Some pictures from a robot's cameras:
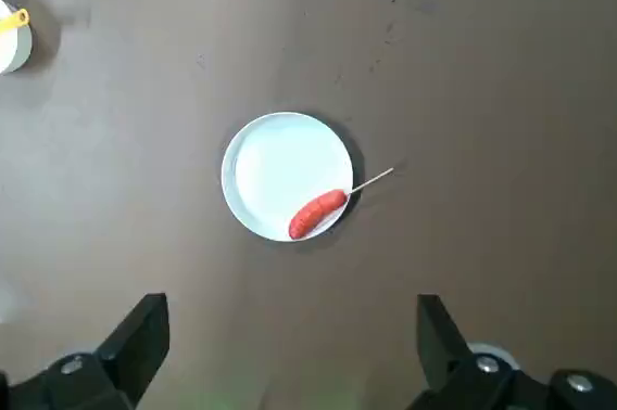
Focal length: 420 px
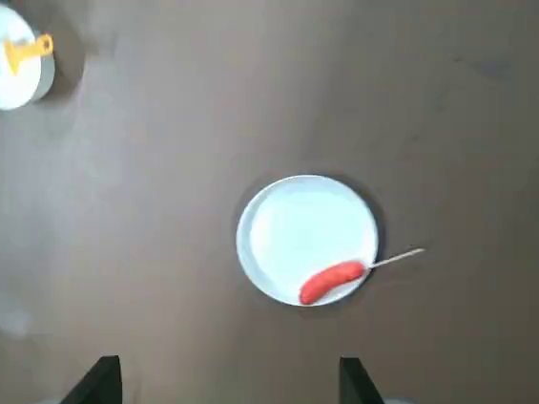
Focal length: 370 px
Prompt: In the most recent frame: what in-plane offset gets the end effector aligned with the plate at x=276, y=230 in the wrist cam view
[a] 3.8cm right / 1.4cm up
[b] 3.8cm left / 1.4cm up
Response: a

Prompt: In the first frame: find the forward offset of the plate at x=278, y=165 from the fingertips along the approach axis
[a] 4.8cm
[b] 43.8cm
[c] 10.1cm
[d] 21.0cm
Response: b

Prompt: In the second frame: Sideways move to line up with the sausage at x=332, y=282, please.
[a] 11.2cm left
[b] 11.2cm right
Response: b

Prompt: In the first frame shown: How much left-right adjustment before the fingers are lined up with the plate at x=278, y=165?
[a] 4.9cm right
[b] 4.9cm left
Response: b

